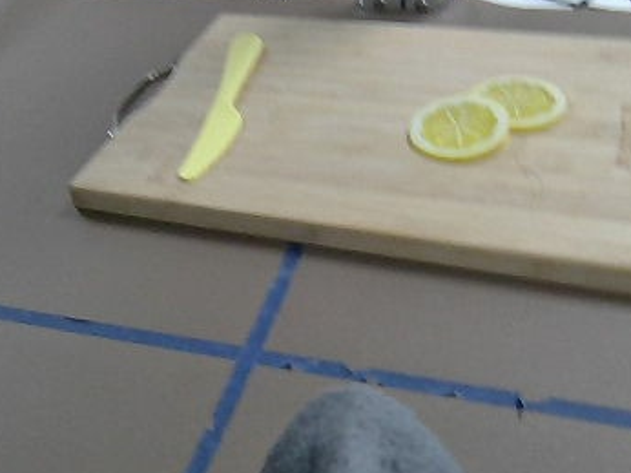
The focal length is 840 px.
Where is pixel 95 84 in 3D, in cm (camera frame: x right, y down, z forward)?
(-14.9, -10.2, 57.2)

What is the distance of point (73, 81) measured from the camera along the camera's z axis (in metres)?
0.577

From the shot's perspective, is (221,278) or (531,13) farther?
(531,13)

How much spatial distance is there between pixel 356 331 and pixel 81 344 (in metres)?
0.130

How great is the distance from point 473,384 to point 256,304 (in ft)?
0.359

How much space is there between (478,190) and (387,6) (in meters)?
0.263

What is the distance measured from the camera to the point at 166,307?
1.329 feet

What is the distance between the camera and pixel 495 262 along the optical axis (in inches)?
15.99

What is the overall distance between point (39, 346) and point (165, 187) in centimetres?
11.5

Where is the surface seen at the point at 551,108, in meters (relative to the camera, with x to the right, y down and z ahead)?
(0.127, -0.068, 0.476)

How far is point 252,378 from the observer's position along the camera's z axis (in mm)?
369

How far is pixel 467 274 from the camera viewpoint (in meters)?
0.410

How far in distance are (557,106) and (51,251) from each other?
284mm

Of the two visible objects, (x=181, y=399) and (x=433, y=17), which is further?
(x=433, y=17)

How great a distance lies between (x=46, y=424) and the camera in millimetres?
356

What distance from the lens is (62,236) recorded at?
453 mm

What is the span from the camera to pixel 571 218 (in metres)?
0.408

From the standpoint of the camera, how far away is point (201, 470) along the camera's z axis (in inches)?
13.16

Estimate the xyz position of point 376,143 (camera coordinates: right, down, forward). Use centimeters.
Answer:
(3.3, -5.0, 46.9)

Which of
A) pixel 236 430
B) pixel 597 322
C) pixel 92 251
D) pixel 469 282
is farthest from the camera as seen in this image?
pixel 92 251

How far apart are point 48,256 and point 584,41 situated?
34.0 cm

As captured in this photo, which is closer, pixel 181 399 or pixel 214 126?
pixel 181 399

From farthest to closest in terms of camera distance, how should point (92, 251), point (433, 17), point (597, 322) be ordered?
point (433, 17) > point (92, 251) > point (597, 322)
